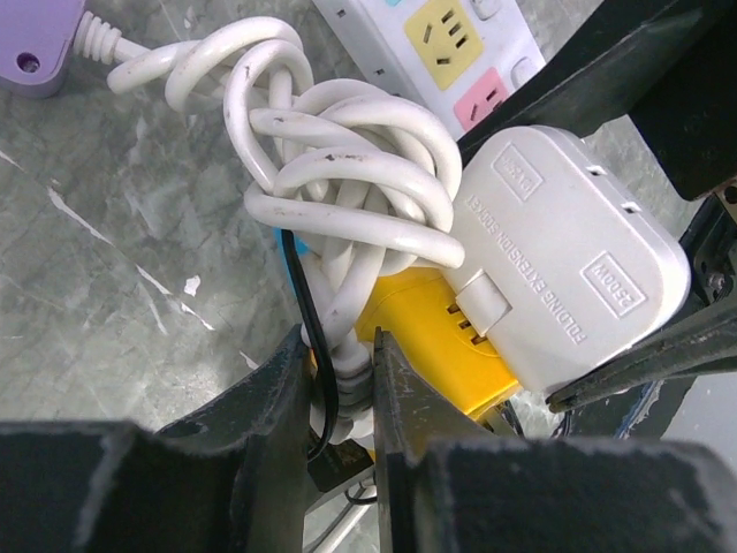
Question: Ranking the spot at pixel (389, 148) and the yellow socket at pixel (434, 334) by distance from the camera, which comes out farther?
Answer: The yellow socket at pixel (434, 334).

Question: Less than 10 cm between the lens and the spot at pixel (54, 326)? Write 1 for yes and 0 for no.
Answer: 0

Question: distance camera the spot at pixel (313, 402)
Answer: 10.8 cm.

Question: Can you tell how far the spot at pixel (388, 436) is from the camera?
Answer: 7.5 cm.

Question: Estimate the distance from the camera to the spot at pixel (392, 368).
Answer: 10.8 cm.

